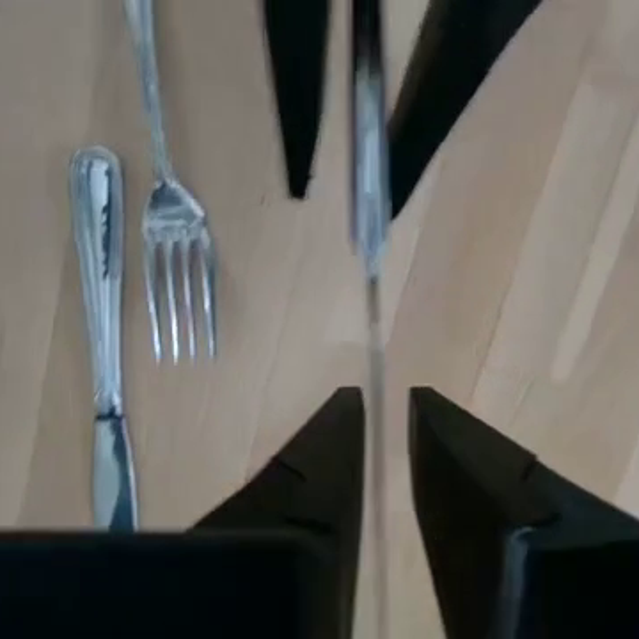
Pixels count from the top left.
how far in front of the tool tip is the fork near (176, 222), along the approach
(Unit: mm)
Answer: Around 136 millimeters to go.
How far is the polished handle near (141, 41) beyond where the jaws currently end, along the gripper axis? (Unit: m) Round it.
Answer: 0.14 meters more.
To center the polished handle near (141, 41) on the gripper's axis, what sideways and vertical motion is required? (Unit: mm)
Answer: Go 84 millimeters left and 77 millimeters up.
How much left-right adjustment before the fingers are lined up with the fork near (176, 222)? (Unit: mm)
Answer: About 74 millimeters left.
